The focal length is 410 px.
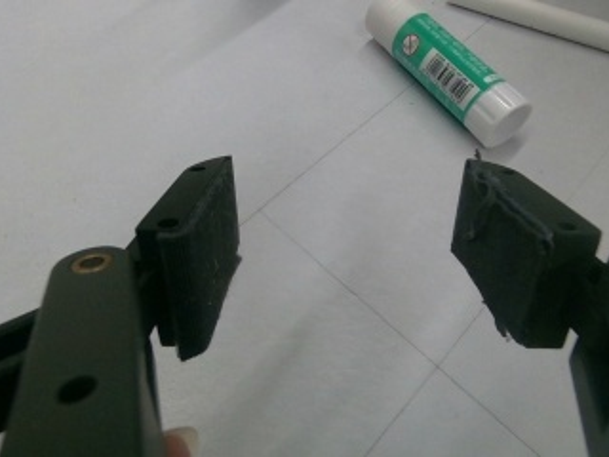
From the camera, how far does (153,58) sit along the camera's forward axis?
23.0cm

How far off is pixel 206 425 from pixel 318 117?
0.14 m

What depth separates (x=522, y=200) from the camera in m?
0.09

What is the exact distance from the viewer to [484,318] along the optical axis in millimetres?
148

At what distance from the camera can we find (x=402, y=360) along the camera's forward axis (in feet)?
0.47

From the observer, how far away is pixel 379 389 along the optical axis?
0.452 feet

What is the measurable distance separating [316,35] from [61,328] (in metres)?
0.21

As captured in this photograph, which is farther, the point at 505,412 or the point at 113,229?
the point at 113,229

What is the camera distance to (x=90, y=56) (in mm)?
234

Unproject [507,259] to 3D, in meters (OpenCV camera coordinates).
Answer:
(0.045, 0.007, 0.089)

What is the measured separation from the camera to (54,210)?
18.2 cm

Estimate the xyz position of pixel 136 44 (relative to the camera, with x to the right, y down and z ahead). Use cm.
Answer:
(-9.5, -10.4, 23.6)

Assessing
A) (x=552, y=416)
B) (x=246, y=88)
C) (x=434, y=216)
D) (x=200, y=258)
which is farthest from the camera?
(x=246, y=88)

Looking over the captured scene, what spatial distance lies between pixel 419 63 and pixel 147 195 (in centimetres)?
13.9

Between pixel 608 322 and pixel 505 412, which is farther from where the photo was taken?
pixel 505 412

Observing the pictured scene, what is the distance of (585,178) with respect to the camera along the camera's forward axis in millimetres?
175

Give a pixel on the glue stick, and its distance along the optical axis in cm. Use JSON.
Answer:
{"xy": [448, 73], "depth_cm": 18.2}

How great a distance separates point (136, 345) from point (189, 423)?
0.09 metres
